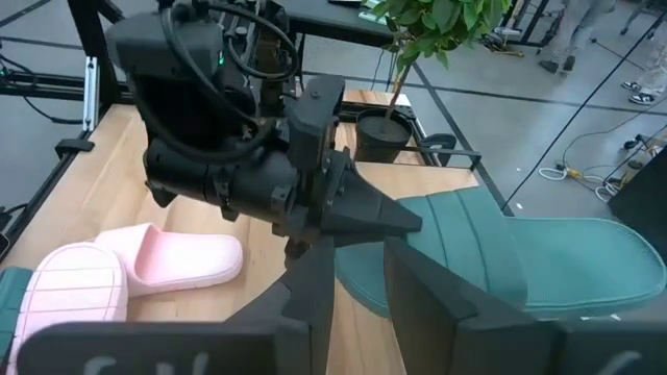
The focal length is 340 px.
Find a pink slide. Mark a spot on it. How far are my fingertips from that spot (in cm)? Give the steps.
Where the fingertips would meet: pixel (363, 246), depth ≈ 10.9 cm
Pink slide: pixel (172, 260), depth ≈ 47.8 cm
Ahead = object depth − fingertip depth = 47.8 − 10.9 = 36.9 cm
Right of the fingertips ≈ -23.5 cm
Down from the fingertips ≈ 8.4 cm
Distance = √(ahead² + right² + down²) = √(36.9² + (-23.5)² + 8.4²) = 44.5 cm
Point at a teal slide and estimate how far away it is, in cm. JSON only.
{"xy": [566, 267], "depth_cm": 28.4}
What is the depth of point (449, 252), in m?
0.252
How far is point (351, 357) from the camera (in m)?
0.444
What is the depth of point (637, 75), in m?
3.829
